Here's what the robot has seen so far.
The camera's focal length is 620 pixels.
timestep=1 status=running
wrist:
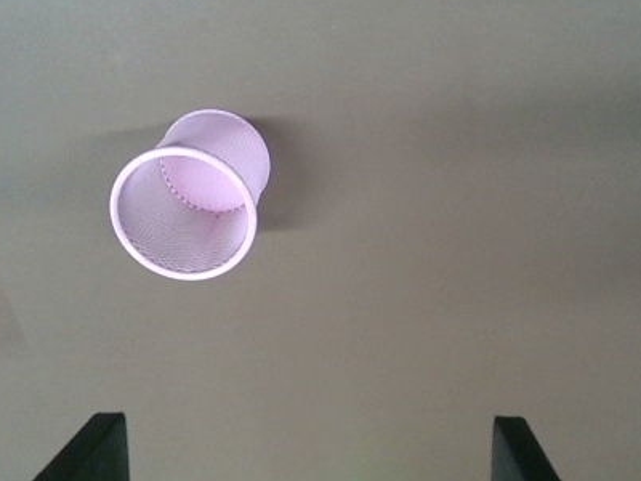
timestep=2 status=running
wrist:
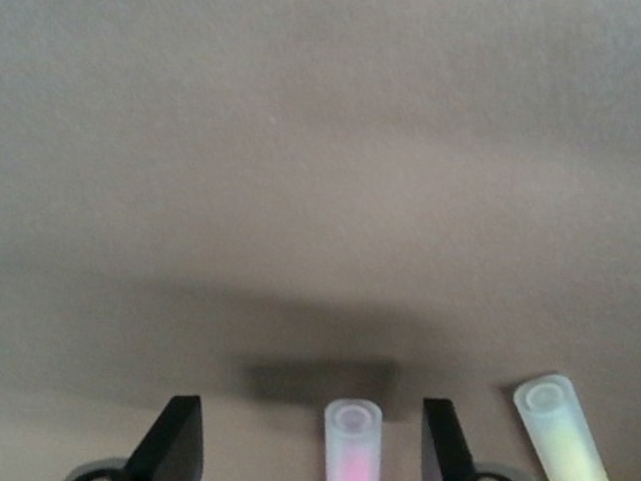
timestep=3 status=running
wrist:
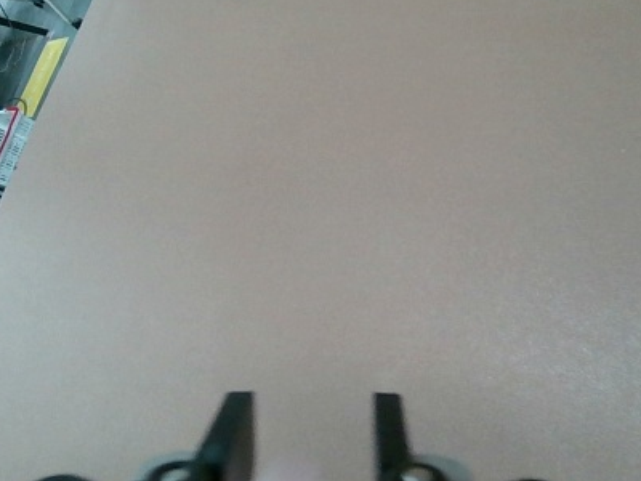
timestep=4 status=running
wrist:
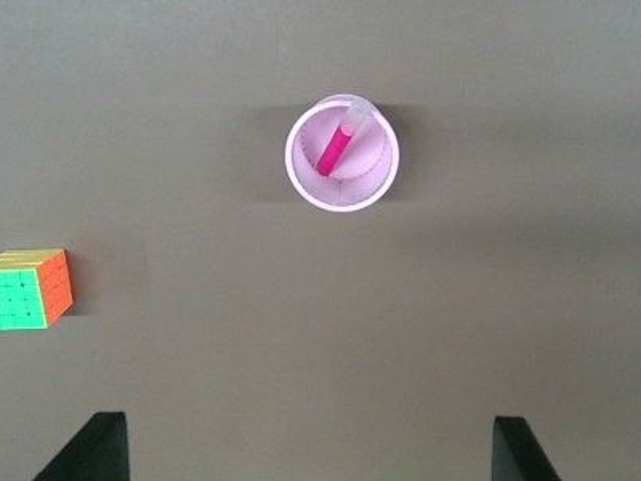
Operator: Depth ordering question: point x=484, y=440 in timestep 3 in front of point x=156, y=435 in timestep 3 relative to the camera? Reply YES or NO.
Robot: YES
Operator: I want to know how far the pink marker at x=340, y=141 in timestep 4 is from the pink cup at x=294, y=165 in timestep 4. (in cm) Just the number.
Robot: 4.5
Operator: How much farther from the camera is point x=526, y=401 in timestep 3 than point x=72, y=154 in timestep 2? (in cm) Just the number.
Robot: 10.3
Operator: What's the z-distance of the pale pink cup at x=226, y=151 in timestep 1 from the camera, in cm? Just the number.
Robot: 39.4
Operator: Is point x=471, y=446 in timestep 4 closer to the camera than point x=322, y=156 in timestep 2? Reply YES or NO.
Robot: NO
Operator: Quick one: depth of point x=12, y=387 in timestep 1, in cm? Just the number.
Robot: 58.1
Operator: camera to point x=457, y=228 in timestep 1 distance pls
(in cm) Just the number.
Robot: 48.6
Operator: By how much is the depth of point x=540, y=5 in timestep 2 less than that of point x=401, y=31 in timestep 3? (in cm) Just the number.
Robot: 25.5
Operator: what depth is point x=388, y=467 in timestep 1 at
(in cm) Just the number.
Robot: 60.7
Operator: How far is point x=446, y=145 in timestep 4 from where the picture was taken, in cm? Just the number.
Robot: 57.8
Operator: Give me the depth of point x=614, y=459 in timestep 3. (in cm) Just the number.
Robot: 22.5
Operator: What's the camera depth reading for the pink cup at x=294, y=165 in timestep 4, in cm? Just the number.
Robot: 50.4
